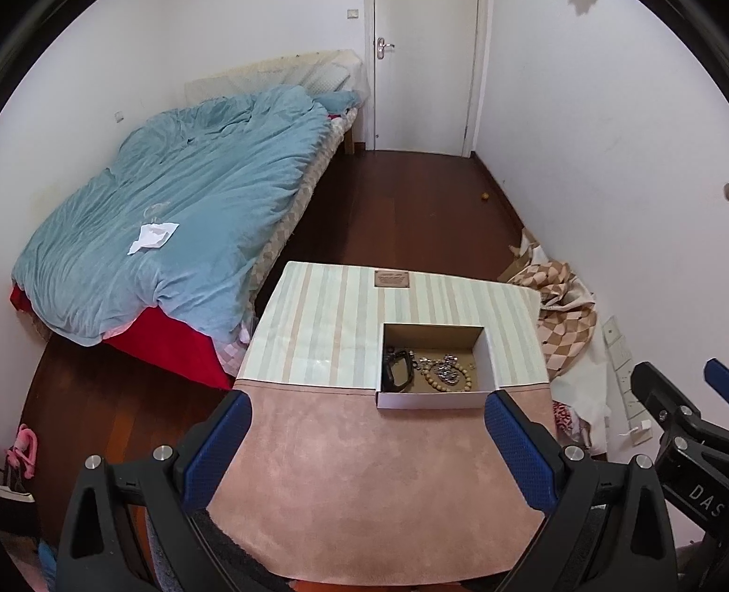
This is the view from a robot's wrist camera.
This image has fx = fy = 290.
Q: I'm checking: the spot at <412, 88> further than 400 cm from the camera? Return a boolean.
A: False
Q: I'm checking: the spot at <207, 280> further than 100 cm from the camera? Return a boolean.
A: False
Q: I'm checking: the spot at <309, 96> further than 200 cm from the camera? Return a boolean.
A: False
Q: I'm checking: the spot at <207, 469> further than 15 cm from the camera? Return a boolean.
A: False
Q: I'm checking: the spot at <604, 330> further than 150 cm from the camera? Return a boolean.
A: False
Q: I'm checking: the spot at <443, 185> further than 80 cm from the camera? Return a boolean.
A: True
